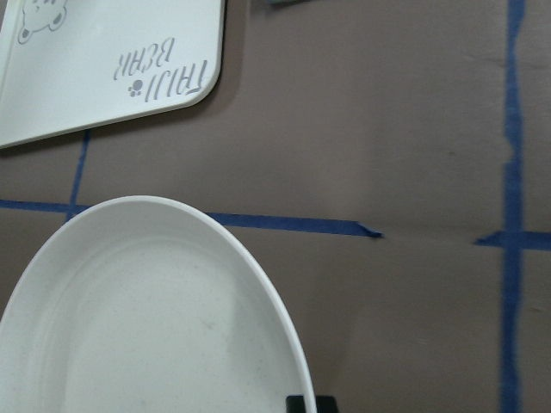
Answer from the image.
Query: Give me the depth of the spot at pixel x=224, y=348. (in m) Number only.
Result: 0.225
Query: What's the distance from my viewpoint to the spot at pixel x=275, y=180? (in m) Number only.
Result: 0.303
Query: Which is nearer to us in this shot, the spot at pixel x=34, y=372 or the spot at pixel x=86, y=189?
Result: spot at pixel x=34, y=372
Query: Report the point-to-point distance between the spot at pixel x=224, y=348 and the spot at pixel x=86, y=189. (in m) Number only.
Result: 0.261
